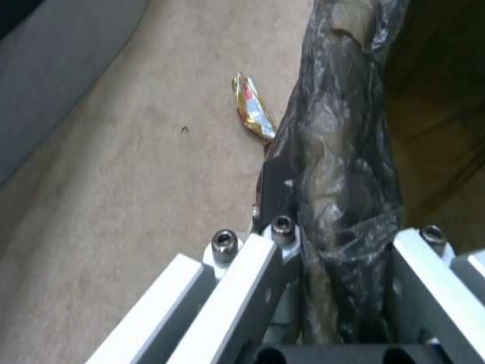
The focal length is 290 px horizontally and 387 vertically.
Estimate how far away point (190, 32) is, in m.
0.82
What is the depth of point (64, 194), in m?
0.55
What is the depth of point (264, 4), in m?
0.86
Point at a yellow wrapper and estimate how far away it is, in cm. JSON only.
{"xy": [251, 108], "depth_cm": 59.6}
